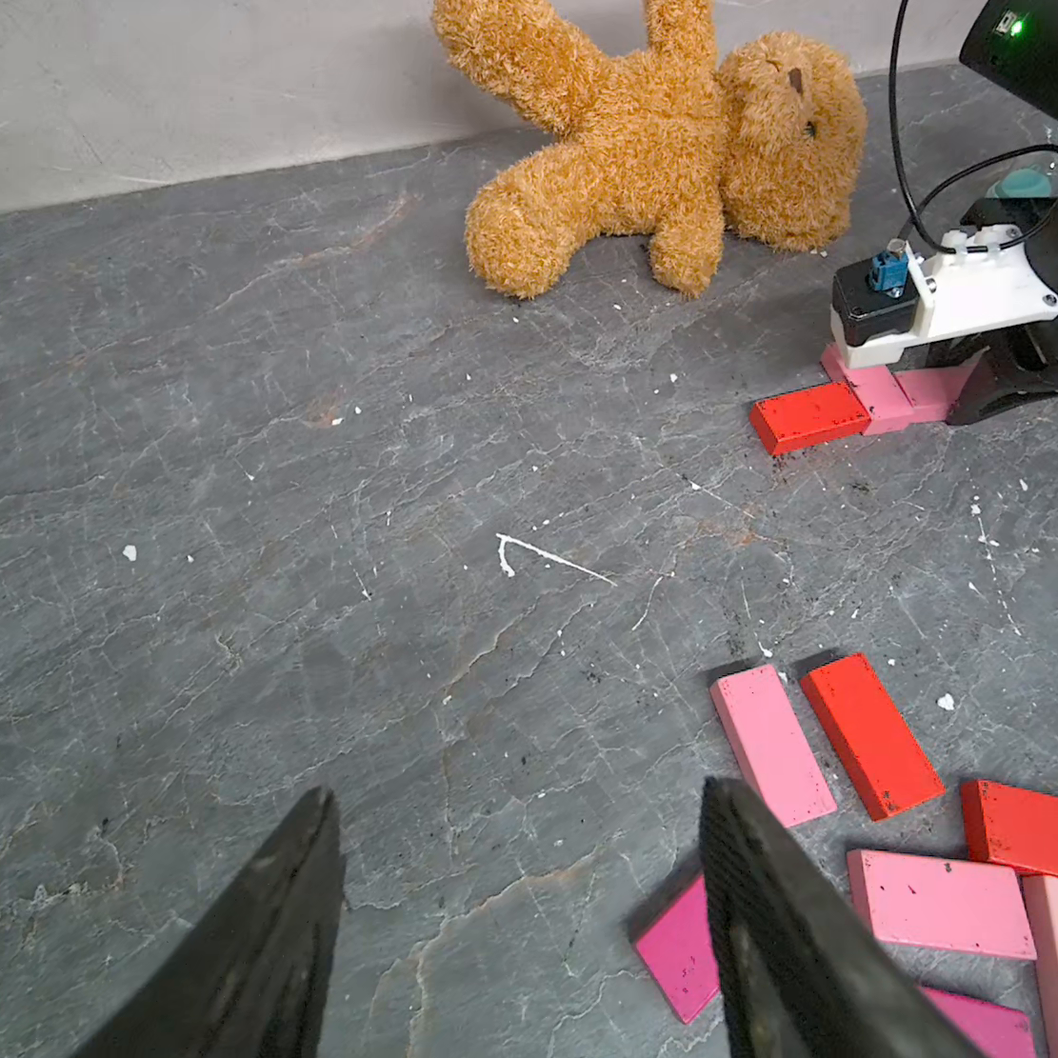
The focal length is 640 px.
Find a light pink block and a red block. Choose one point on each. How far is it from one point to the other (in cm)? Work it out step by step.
Light pink block: at (768, 743), depth ~ 27.2 cm
Red block: at (1029, 830), depth ~ 25.2 cm
Difference across the image ~ 9.9 cm
Depth difference = 27.2 - 25.2 = 2.0 cm
Straight-line distance = sqrt(difference across the image**2 + depth difference**2) = sqrt(9.9**2 + 2.0**2) = 10.1 cm
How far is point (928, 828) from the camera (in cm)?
26.6
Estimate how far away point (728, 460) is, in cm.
36.8
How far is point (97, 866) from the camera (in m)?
0.265
